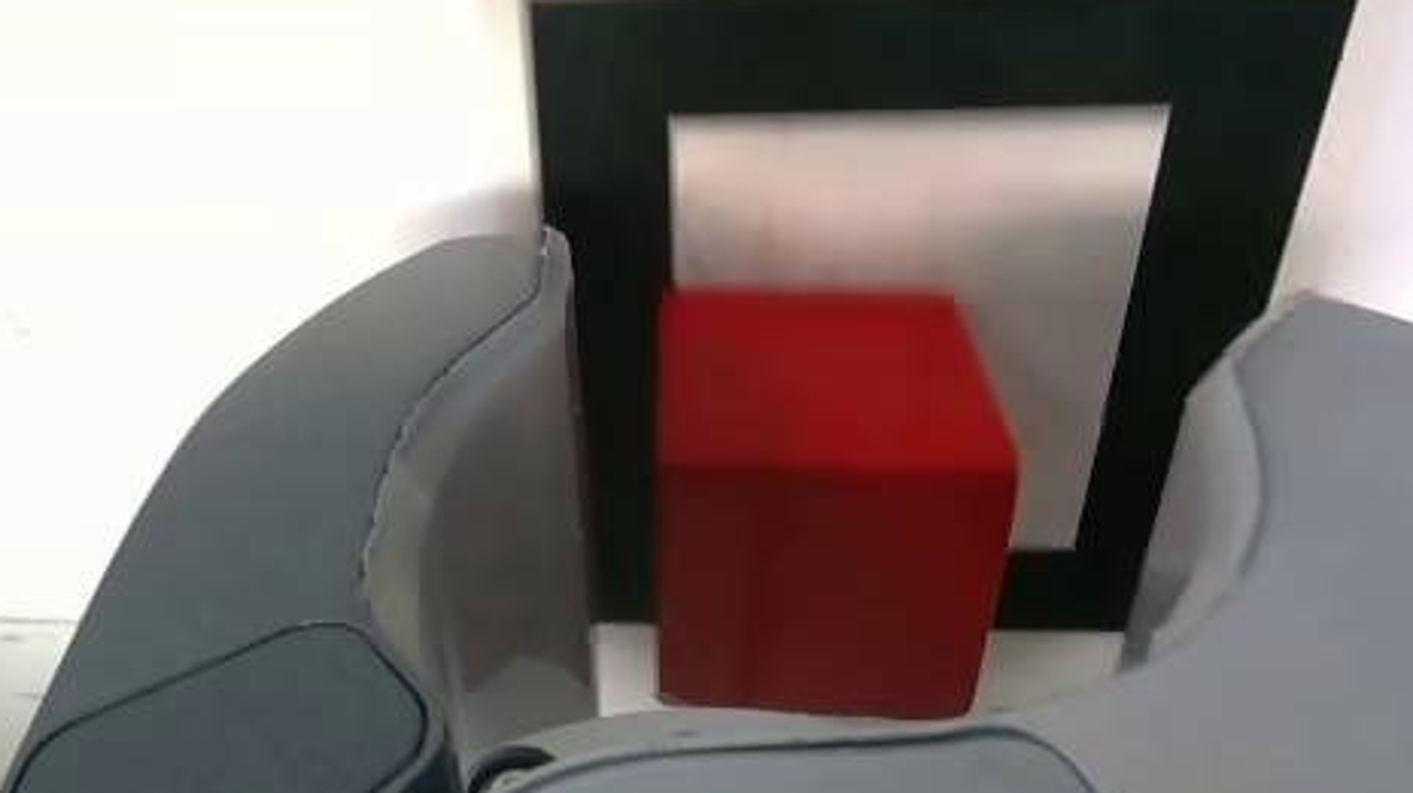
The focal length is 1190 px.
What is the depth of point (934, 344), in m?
0.150
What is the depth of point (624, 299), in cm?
16.6
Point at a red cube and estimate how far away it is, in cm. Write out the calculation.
Location: (840, 460)
Edge pixels: (656, 499), (1012, 506)
Apparent size = sqrt((1012 - 656)**2 + (506 - 499)**2) = 356 px
Real size ~ 4.0 cm
Depth = focal length * real size / apparent size = 1190 * 4.0 / 356 = 13.4 cm
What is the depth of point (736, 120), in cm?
15.1
